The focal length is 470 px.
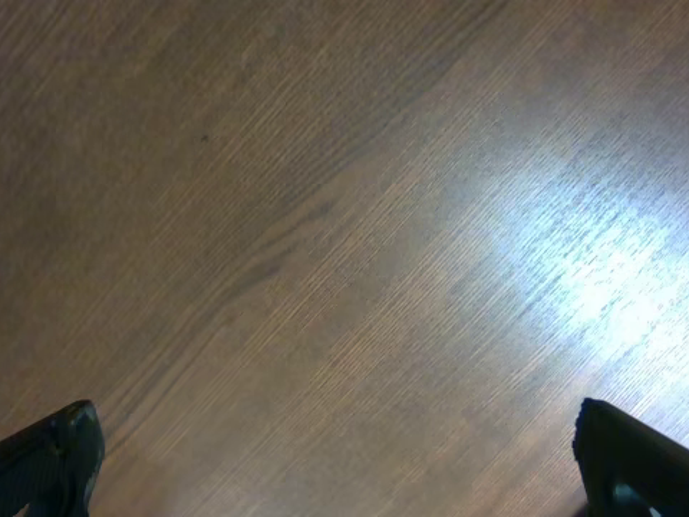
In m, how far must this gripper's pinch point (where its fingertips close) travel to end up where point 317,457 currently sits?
0.258

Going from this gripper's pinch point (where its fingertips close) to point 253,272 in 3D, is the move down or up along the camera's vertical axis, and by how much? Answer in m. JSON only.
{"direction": "up", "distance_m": 0.026}

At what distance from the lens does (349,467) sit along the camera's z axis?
33.5 centimetres

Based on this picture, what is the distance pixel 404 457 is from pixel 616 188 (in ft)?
0.780

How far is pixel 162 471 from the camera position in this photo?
12.40 inches

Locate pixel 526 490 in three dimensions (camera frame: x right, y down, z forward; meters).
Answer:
(0.139, 0.178, 0.361)

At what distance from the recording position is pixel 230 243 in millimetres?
289

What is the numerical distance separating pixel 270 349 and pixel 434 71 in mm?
204

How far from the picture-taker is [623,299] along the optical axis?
337 millimetres

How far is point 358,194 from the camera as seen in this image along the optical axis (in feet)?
0.966

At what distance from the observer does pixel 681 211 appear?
12.94 inches

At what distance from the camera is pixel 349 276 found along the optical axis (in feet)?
1.000

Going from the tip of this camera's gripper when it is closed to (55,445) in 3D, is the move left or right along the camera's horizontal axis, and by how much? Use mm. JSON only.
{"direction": "left", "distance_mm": 46}

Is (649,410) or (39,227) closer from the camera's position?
(39,227)

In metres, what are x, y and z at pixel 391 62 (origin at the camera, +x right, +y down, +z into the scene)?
(0.028, -0.118, 0.280)

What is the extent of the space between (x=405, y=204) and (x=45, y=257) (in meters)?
0.225

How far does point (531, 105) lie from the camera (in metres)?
0.298

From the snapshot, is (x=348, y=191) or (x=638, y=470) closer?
(x=638, y=470)

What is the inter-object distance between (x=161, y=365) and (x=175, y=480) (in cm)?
8.6

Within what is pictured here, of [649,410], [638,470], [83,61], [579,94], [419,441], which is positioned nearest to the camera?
[638,470]

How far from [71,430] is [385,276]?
0.786 ft

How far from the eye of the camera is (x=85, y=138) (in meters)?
0.264

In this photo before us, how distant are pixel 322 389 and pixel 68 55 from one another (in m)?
0.256

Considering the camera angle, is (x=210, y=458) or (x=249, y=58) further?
(x=210, y=458)

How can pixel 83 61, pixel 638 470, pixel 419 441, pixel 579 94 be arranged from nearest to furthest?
pixel 638 470
pixel 83 61
pixel 579 94
pixel 419 441

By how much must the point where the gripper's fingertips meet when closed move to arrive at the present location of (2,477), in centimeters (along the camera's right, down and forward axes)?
(-4.6, -0.3, -3.0)

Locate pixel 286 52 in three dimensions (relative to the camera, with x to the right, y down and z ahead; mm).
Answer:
(-34, -121, 271)
